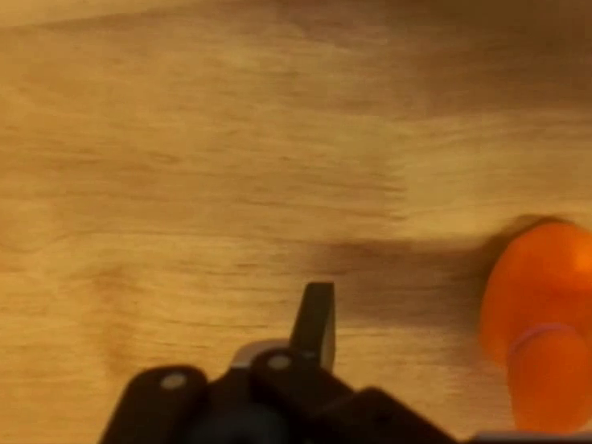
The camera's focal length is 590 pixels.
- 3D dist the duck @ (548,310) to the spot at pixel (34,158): 16.3 centimeters
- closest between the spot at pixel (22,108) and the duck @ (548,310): the duck @ (548,310)
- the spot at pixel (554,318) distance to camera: 14.6 centimeters
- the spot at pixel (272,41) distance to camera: 16.7 centimeters
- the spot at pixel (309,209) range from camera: 18.4 centimeters
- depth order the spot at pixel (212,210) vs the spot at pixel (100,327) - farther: the spot at pixel (100,327)
